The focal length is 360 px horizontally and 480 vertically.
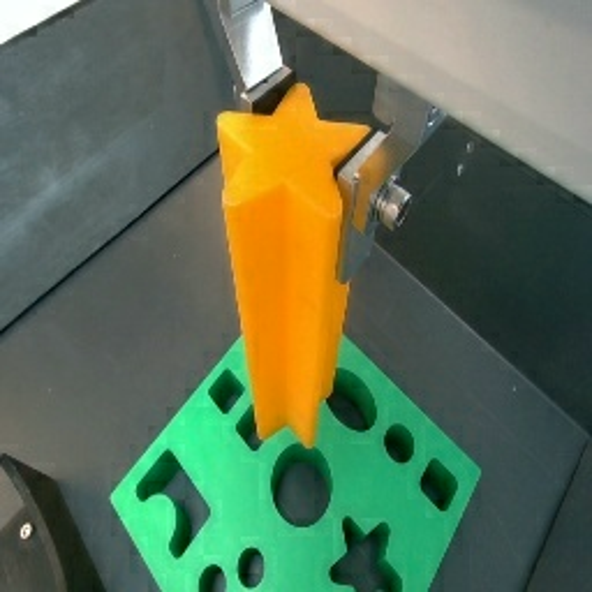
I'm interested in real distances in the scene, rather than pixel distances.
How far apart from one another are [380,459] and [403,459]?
42 mm

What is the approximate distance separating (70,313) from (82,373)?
69 millimetres

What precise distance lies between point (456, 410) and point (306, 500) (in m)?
0.17

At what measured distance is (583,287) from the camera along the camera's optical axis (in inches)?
11.90

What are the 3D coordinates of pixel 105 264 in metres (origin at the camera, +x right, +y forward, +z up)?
(-0.240, 0.468, 0.030)

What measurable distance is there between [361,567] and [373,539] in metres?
0.02

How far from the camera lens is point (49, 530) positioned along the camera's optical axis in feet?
0.95

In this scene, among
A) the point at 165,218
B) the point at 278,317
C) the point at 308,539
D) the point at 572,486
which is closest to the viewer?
the point at 278,317

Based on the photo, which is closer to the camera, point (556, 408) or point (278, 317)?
point (278, 317)

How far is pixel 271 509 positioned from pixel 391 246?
277mm

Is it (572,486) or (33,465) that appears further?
(33,465)

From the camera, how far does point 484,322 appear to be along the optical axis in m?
0.40

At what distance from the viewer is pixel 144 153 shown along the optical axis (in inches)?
19.46

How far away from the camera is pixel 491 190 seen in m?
0.32

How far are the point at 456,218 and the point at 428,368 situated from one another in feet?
0.41

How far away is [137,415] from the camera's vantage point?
38.3 centimetres

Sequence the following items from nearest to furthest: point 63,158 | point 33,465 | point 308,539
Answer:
1. point 308,539
2. point 33,465
3. point 63,158

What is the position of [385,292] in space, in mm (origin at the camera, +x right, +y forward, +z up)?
(116, 439, 3)

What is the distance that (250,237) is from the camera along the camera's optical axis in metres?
0.12

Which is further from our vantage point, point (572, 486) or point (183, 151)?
point (183, 151)

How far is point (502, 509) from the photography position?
1.101 ft

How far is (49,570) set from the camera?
320mm

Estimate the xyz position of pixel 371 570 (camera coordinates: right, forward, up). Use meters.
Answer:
(0.072, 0.315, -0.181)
